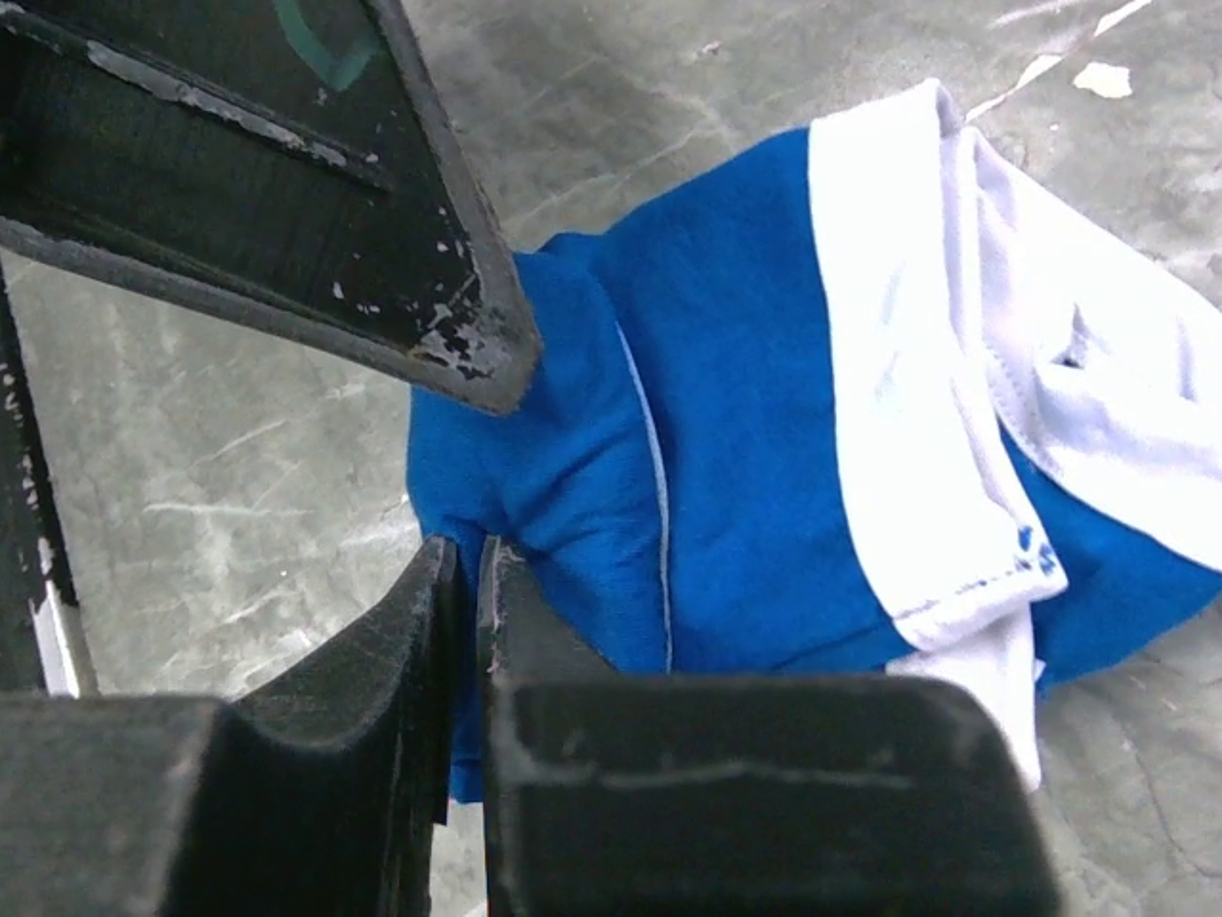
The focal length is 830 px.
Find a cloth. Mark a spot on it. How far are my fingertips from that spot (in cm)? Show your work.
Where the fingertips would meet: at (479, 559), depth: about 14.9 cm
Cloth: at (898, 444), depth: about 11.4 cm
Ahead = object depth - fingertip depth = 11.4 - 14.9 = -3.5 cm
Right of the fingertips: about 5.9 cm
Down from the fingertips: about -2.0 cm
Distance = sqrt(ahead^2 + right^2 + down^2) = sqrt((-3.5)^2 + 5.9^2 + (-2.0)^2) = 7.1 cm
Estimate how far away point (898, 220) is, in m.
0.121
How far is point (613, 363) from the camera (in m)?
0.137
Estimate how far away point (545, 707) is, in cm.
3.4
